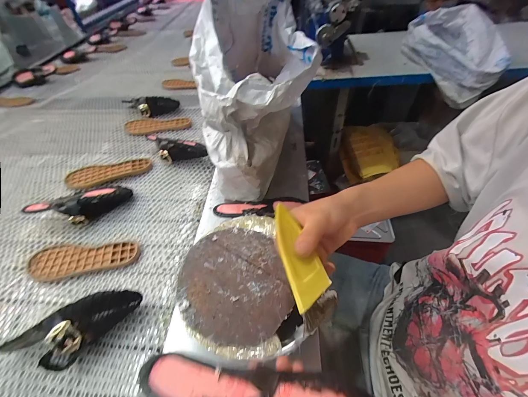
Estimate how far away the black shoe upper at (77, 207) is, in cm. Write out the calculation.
Opposite edges: (28, 213), (130, 188)
Actual span ≈ 24.7 cm
Apparent span = sqrt((130 - 28)^2 + (213 - 188)^2) = 105 px
Focal length ≈ 240 px
Depth = focal length * actual span / apparent span = 240 * 24.7 / 105 = 56.5 cm
